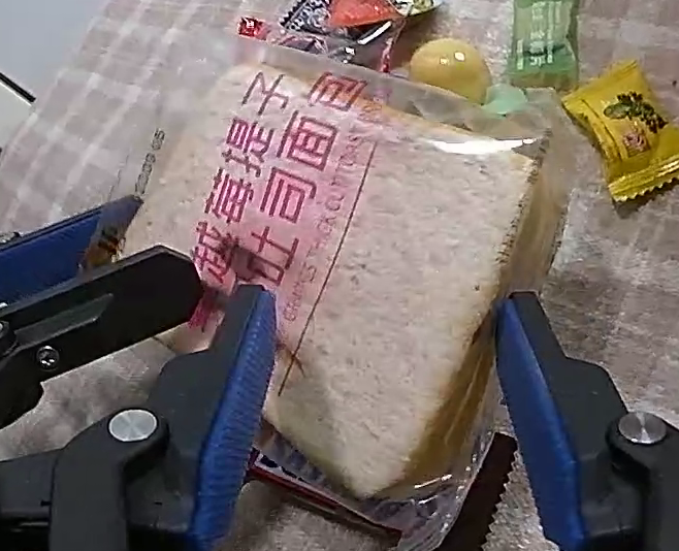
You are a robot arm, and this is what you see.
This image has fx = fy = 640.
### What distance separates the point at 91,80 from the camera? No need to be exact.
About 35 centimetres.

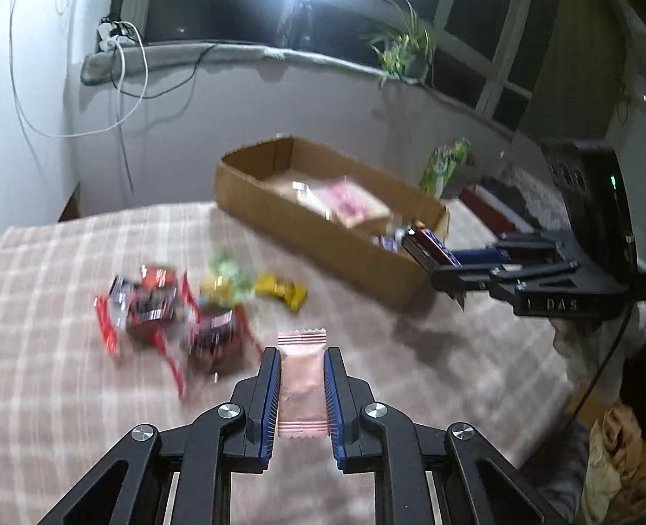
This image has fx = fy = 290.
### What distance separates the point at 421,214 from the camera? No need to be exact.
About 37 centimetres.

